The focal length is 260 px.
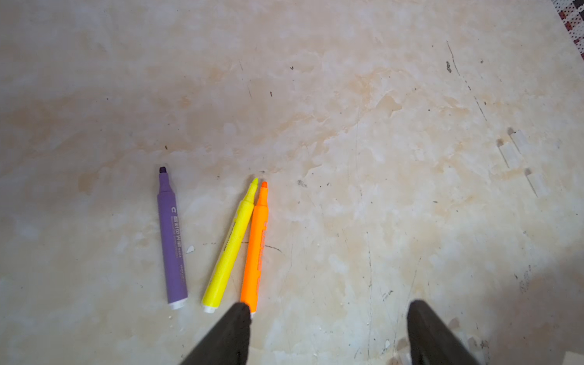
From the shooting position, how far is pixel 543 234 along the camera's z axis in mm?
338

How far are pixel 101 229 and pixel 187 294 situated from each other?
94 mm

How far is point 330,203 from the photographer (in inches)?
11.84

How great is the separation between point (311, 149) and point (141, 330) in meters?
0.225

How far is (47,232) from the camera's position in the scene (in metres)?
0.256

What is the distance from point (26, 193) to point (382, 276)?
342 mm

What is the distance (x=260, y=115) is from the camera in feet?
1.030

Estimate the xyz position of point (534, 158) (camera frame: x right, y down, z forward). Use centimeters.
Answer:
(39.4, -3.7, 37.1)

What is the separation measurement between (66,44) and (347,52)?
31.9 centimetres

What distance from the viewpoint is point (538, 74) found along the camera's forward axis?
426 millimetres

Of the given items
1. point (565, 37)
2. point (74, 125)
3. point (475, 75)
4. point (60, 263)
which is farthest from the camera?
point (565, 37)

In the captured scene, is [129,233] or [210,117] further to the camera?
[210,117]

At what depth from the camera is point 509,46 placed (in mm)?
431

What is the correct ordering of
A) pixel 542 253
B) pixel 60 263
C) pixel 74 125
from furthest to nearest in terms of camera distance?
pixel 542 253
pixel 74 125
pixel 60 263

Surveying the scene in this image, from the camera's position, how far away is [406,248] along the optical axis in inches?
11.87

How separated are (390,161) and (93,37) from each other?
361 mm

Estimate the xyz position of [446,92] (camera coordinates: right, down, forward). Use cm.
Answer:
(24.2, -13.2, 37.4)

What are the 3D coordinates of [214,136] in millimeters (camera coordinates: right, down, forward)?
(-82, -48, 299)

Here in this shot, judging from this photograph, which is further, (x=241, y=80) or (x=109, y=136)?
(x=241, y=80)

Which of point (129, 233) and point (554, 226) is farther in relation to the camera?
point (554, 226)

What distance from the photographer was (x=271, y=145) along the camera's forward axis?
307 millimetres

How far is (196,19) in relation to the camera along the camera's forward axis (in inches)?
13.03

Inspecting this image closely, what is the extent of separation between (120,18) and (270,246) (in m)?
0.292
